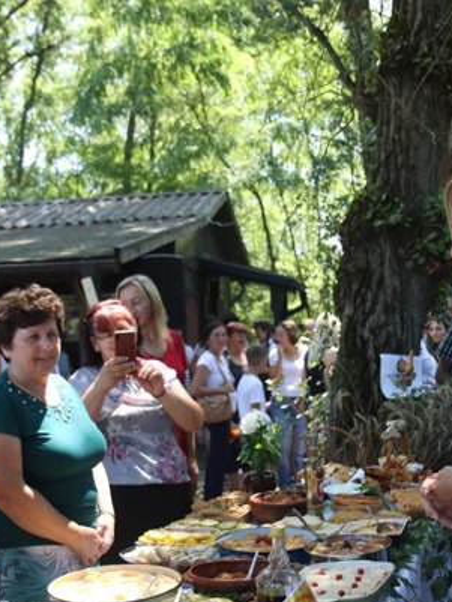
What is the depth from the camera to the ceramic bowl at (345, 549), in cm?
299.8
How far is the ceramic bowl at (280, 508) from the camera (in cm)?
376.0
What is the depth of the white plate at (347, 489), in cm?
413.7
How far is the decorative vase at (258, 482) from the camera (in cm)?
430.1
